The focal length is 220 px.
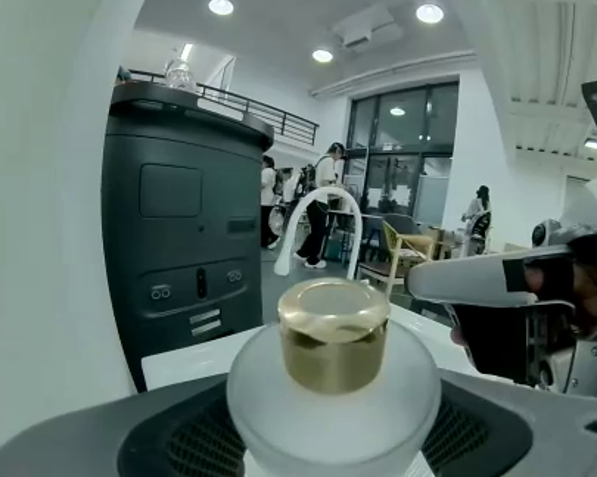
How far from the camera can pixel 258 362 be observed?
0.279 feet

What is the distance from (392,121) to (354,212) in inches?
224.10

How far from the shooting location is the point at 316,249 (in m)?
2.646

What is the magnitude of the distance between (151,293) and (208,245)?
19.5 centimetres

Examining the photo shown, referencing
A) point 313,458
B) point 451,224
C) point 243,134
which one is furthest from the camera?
point 451,224

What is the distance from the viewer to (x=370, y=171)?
18.089ft

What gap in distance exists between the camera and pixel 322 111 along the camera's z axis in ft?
20.168

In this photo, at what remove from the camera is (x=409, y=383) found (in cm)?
6.8

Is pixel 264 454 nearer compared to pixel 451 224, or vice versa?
pixel 264 454

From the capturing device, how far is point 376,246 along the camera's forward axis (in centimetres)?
244.3

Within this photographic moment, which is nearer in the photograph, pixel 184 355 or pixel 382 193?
pixel 184 355

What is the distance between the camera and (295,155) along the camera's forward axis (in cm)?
590.4

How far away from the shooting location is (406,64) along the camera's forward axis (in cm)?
389.7

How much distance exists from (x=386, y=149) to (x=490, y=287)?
583.4 cm

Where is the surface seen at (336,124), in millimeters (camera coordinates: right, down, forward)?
(972, -3161, 5810)

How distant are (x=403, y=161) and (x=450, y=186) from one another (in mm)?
1403

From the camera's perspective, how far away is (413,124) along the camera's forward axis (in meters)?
4.549

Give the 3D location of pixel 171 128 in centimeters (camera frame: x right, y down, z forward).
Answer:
(-30.5, -26.4, 49.1)

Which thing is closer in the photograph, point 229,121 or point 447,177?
point 229,121

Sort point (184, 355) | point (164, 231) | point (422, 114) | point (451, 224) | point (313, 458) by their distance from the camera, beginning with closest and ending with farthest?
point (313, 458)
point (184, 355)
point (164, 231)
point (451, 224)
point (422, 114)

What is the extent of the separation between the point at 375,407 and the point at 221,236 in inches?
25.06

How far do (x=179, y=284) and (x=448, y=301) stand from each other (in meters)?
0.610

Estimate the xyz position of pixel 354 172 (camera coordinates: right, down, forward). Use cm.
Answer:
(147.9, -180.9, 586.7)
